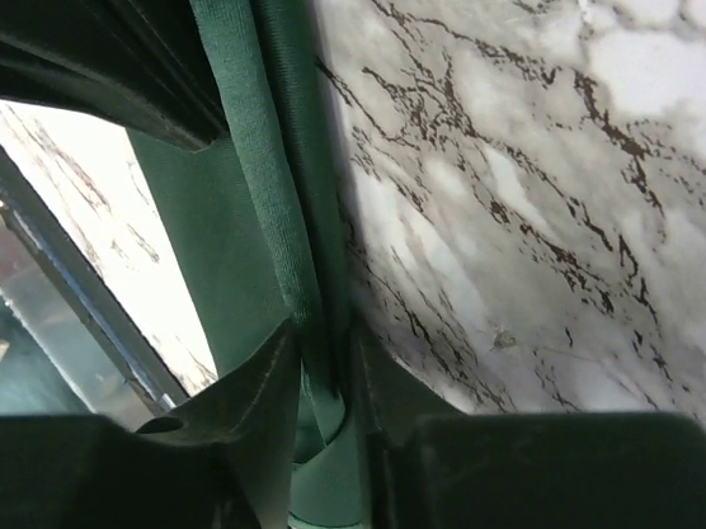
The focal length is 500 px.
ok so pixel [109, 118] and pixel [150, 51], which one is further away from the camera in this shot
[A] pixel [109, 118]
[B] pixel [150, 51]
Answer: A
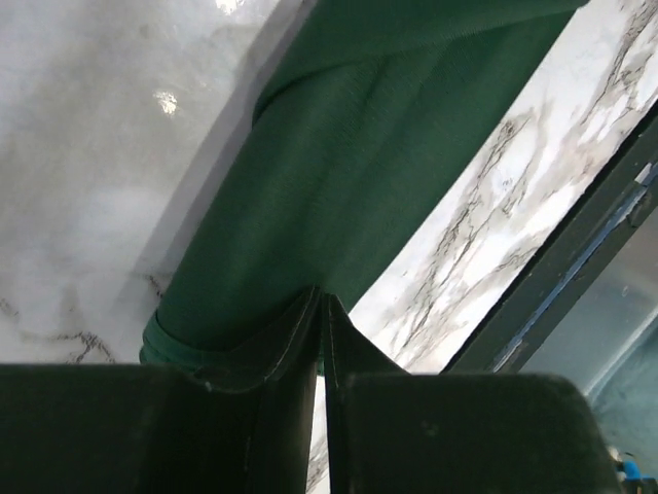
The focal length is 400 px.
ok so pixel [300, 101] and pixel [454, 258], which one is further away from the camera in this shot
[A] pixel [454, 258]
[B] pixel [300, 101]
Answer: A
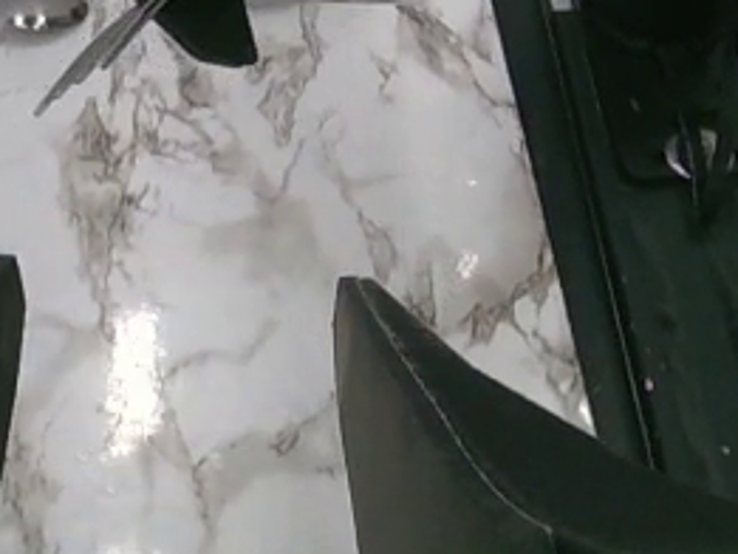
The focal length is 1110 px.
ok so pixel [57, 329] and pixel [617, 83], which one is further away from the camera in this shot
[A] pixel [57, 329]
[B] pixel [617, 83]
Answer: B
